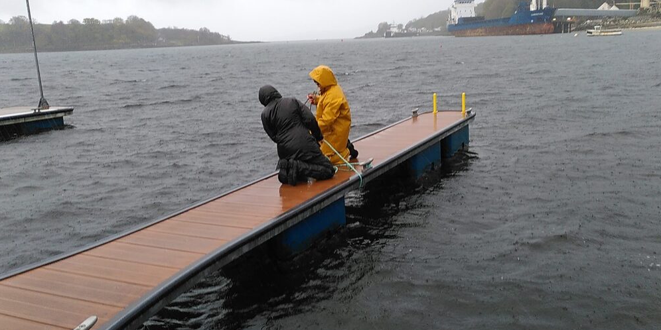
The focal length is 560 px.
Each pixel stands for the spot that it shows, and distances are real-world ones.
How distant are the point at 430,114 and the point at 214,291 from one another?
10.0m

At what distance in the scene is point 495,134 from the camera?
1735cm

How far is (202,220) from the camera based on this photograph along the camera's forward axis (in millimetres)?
7473

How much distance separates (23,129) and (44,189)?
28.5 ft

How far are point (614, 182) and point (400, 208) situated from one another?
183 inches

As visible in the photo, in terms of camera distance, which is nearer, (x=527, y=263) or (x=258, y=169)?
(x=527, y=263)

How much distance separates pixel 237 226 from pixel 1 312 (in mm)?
2716

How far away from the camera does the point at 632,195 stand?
34.1 feet

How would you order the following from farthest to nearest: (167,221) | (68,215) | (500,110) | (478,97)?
(478,97)
(500,110)
(68,215)
(167,221)

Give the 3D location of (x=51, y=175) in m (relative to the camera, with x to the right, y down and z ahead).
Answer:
(-7.26, 0.28, 14.86)

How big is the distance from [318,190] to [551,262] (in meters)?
3.50

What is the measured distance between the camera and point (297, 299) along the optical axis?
23.3ft

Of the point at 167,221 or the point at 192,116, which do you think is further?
the point at 192,116

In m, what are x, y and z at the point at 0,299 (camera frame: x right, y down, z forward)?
(-3.12, 1.27, 5.43)

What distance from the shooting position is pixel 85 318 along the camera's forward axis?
4971mm

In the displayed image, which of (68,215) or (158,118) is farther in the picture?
(158,118)

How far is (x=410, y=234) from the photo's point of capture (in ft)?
30.1

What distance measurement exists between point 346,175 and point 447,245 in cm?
197

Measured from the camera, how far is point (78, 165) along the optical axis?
52.0 ft

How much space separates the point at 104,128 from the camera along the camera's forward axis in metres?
22.4

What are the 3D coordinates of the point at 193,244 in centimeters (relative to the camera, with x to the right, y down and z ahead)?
(-159, 93, 659)

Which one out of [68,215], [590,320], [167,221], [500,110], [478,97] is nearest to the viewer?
[590,320]

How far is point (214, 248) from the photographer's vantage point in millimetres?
6373
